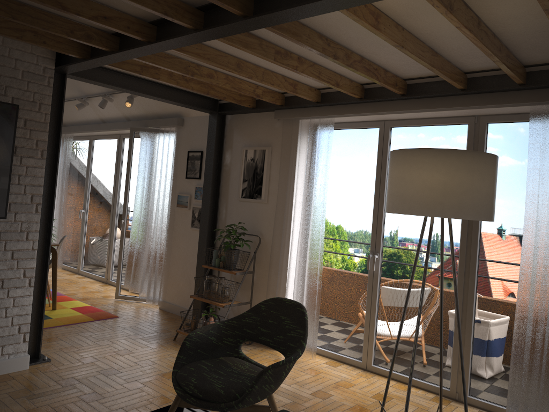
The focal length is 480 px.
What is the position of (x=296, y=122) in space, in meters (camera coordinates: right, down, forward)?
(0.22, -0.62, 4.64)

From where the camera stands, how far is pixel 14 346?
142 inches

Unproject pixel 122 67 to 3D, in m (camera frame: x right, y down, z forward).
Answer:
(-1.20, -0.93, 3.74)

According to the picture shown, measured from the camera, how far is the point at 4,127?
340 centimetres

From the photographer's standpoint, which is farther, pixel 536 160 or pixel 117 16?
pixel 536 160

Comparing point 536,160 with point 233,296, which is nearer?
point 536,160

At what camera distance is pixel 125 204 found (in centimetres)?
617

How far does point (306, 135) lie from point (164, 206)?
2.25 metres

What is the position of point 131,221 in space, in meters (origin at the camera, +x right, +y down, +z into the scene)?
(-1.87, 0.47, 6.19)

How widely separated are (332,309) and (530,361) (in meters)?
1.81

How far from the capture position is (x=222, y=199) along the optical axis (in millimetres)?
5290

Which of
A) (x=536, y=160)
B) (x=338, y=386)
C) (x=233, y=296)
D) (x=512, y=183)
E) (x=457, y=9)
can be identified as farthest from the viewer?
(x=233, y=296)

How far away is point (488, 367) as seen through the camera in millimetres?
3603

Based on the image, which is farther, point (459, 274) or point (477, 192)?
point (459, 274)

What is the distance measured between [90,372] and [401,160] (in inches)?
119

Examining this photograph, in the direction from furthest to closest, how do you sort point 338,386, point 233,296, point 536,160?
point 233,296 > point 338,386 > point 536,160

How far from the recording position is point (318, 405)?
3.44 metres

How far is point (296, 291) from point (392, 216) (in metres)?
1.12

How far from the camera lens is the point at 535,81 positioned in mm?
3221

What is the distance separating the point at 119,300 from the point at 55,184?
2681mm

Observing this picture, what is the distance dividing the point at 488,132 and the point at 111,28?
2.85 m

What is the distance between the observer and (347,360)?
14.3 feet

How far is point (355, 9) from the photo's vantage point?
2.31 meters
